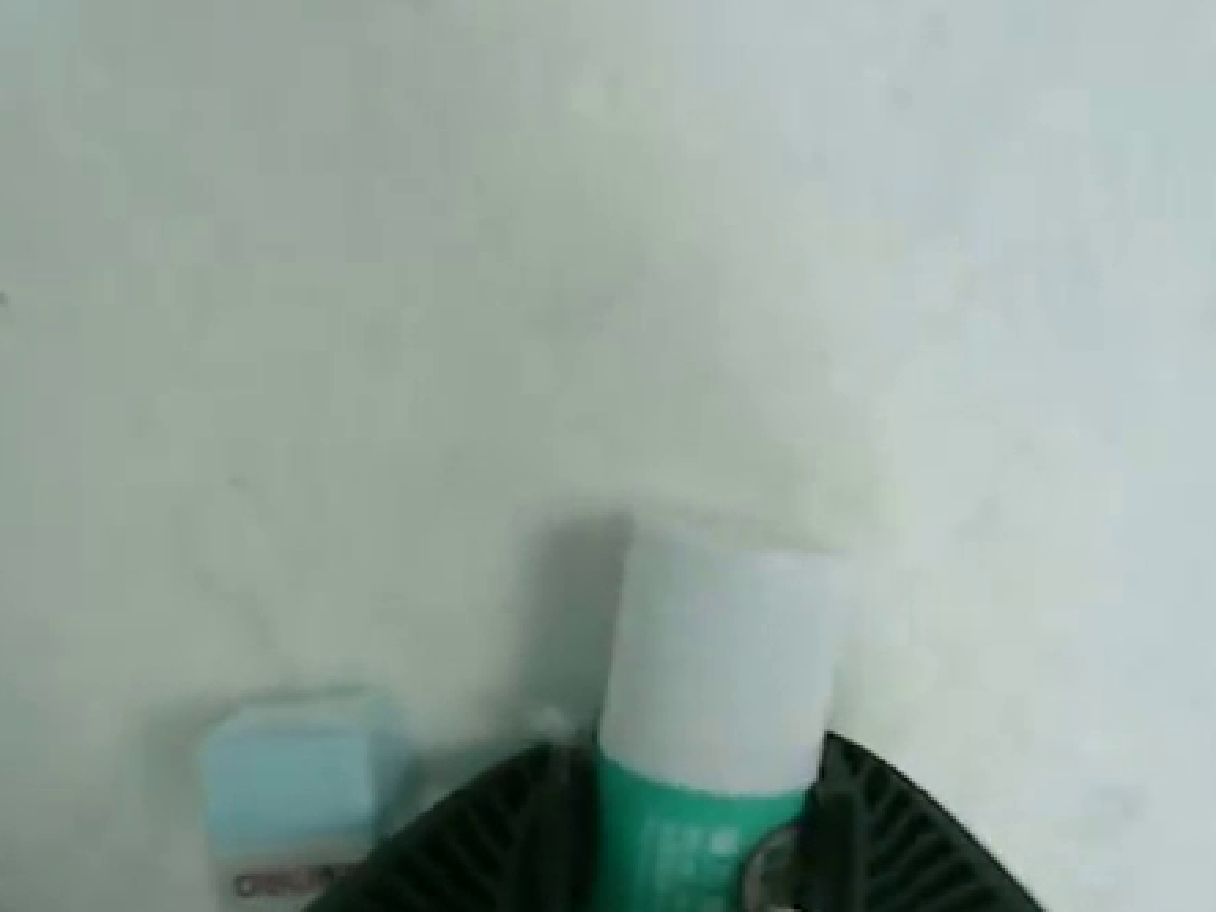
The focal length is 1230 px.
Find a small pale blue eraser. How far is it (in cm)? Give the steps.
Pixel: (297, 768)
Edges: (297, 699), (314, 840)
Size in pixels = √((314 - 297)² + (840 - 699)²) = 142 px
True size ≈ 1.6 cm
Distance = focal length × true size / size in pixels = 1230 × 1.6 / 142 = 13.9 cm
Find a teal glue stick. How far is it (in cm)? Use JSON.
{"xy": [729, 625], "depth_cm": 11.7}
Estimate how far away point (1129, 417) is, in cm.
13.9
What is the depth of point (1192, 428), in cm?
13.9
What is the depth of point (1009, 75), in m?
0.13
